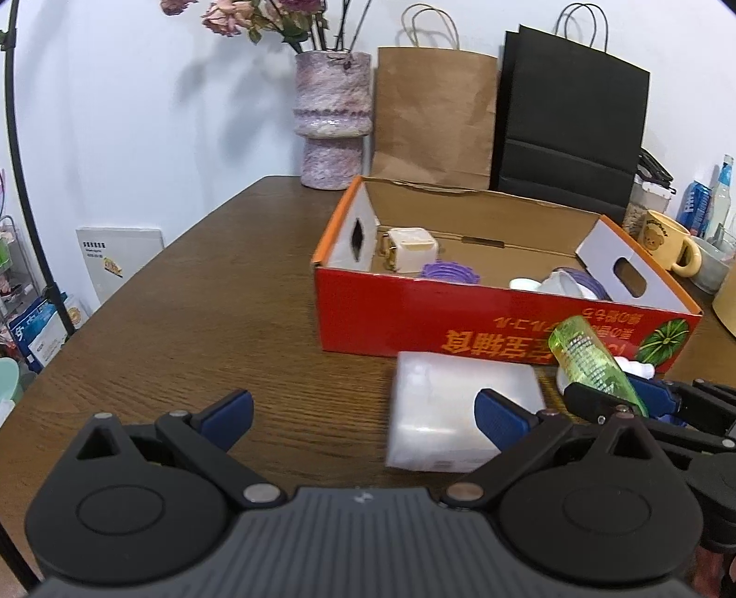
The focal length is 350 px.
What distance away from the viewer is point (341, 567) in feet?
0.131

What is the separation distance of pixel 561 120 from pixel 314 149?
0.412 m

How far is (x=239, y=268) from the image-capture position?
0.348 metres

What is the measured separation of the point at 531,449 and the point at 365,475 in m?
0.124

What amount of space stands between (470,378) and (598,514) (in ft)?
0.459

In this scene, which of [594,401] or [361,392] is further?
[361,392]

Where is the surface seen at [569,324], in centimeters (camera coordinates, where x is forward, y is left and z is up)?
(19.9, -13.2, -1.6)

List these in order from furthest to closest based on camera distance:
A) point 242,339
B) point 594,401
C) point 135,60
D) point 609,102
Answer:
point 135,60 > point 609,102 > point 242,339 > point 594,401

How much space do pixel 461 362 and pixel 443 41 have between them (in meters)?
0.588

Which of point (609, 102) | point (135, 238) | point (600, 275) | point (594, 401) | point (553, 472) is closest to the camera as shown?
point (553, 472)

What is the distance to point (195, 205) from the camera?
754 mm

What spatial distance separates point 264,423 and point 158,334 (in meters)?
0.137

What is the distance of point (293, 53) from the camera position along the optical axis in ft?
1.770

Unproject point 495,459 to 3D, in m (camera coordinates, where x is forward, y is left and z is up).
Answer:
(0.070, -0.029, -0.037)

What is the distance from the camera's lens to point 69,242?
2.885 ft

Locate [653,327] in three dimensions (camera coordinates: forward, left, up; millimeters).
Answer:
(206, -228, -21)

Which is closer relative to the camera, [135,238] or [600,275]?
[600,275]

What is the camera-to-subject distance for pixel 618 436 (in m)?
0.074

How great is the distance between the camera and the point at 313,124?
497mm

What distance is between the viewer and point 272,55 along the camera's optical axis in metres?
0.543

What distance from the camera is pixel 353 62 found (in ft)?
1.468

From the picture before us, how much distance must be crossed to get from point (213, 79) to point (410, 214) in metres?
0.550

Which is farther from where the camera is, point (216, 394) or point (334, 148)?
point (334, 148)
